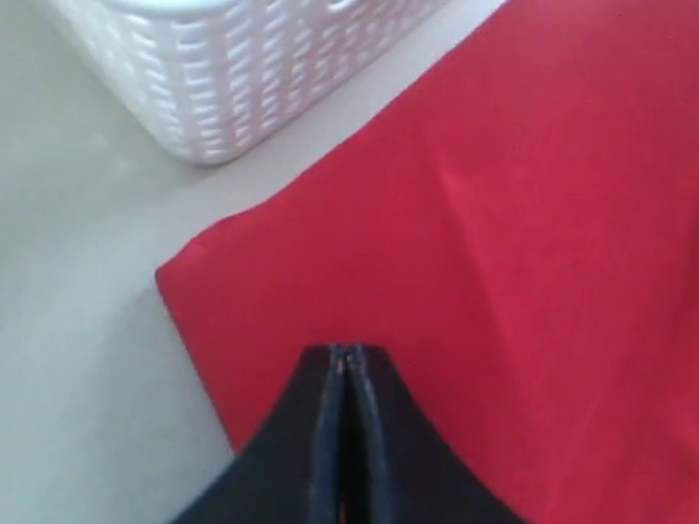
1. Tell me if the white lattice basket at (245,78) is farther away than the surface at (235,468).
yes
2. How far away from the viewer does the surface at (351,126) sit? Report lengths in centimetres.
21.5 cm or so.
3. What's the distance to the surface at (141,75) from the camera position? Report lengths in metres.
0.157 m.
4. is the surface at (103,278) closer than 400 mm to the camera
yes
